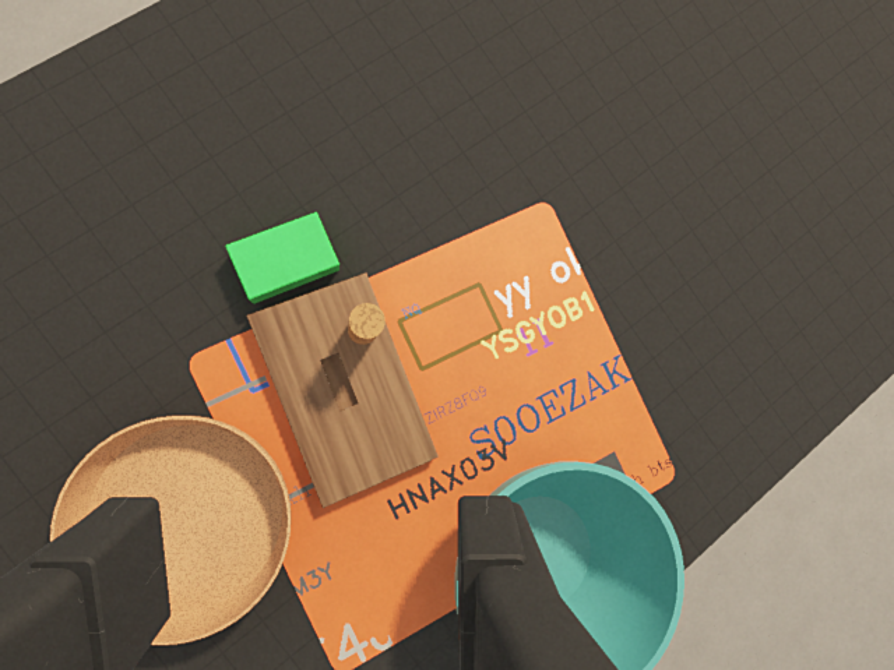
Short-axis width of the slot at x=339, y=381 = 1.3 cm
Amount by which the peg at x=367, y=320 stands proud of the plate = 6.1 cm
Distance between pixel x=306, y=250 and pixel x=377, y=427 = 12.8 cm
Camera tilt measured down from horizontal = 78°
